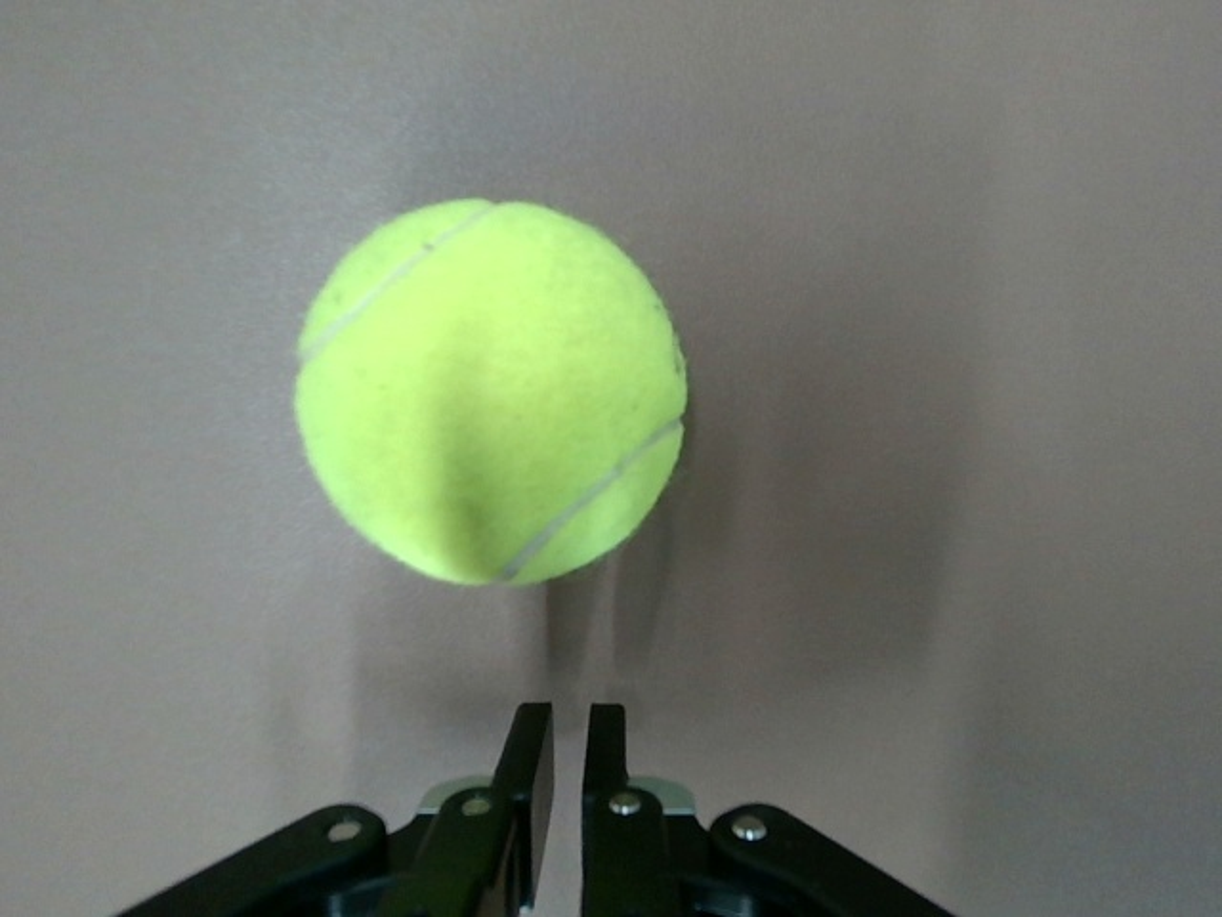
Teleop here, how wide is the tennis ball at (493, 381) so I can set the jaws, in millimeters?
64 mm wide.

